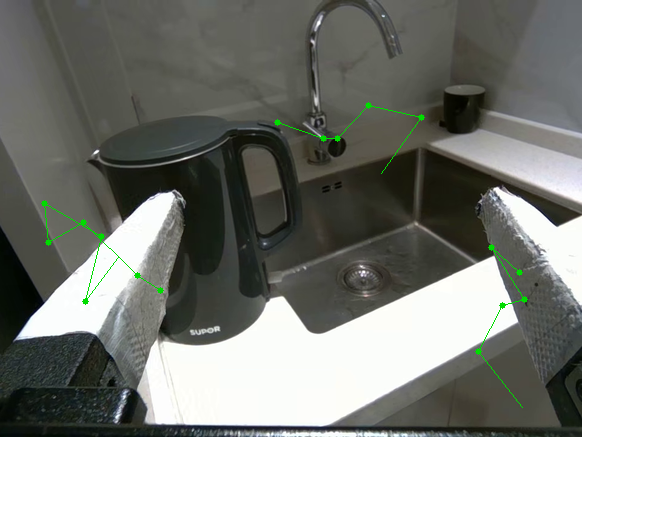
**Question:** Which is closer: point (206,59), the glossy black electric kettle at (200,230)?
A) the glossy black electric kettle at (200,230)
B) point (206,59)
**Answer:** A

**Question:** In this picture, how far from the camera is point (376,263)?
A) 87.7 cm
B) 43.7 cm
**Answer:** A

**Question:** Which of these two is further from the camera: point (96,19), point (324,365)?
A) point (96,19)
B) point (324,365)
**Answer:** A

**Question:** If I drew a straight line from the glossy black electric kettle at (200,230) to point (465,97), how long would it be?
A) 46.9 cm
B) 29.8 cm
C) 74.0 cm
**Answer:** C

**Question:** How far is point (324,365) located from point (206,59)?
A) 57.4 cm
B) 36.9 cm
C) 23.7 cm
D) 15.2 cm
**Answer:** A

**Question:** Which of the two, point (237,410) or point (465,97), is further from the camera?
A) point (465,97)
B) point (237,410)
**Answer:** A

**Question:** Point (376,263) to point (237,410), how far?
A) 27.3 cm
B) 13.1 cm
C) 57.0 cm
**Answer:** C

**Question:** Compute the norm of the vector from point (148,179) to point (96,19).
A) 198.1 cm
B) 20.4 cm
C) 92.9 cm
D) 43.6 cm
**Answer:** D

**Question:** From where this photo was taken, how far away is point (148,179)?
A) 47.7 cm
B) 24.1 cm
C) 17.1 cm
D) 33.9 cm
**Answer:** D

